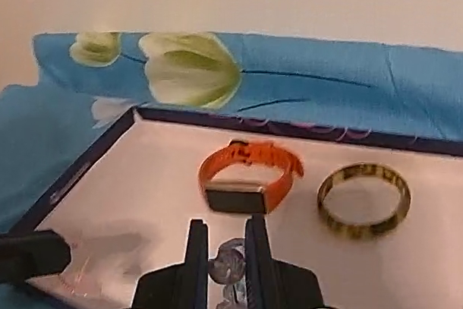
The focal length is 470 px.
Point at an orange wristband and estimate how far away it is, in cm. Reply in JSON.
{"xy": [226, 197], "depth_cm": 30.4}
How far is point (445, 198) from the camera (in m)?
0.28
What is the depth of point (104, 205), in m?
0.35
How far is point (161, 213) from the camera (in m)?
0.33
